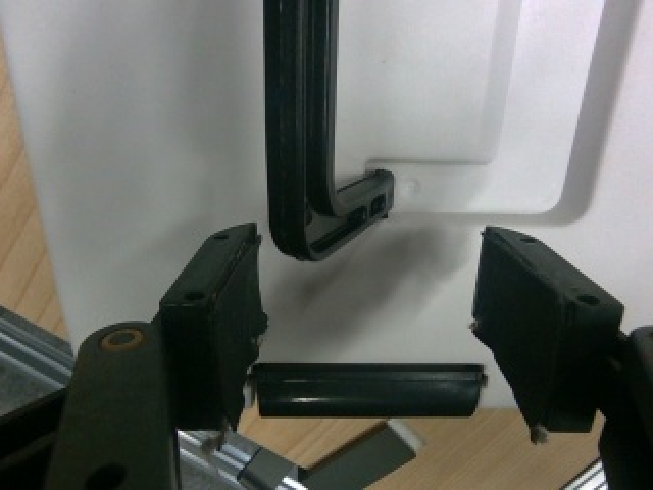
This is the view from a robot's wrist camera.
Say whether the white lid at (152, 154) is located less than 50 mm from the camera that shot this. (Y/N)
N

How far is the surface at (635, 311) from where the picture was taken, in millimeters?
Approximately 127 mm.

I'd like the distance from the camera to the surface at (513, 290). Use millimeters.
Somewhere near 83 mm.

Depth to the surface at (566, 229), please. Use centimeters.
Maybe 11.8 cm.

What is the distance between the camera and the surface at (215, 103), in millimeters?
Depth: 106 mm.

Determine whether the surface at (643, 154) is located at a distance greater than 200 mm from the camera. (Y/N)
N

